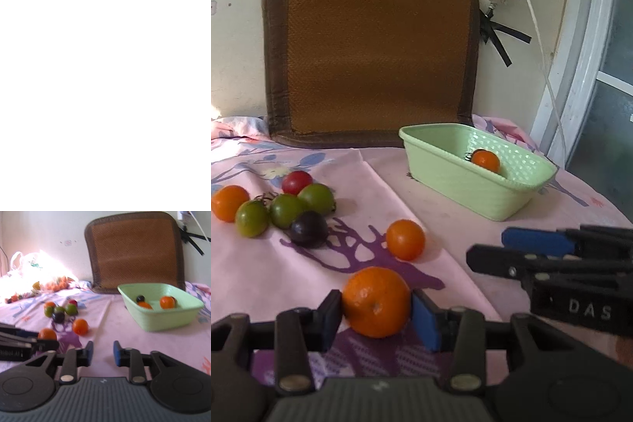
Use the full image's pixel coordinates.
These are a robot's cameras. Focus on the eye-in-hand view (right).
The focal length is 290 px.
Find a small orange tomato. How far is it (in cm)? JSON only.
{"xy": [405, 240], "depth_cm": 20.8}
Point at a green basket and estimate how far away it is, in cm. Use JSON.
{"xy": [454, 183], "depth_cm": 29.3}
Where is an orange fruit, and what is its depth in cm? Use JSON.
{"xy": [229, 203], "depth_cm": 20.9}
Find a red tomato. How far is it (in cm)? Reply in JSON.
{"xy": [297, 182], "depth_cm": 24.9}
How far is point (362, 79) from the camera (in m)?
0.429
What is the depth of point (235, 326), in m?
0.084
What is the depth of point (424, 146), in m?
0.287
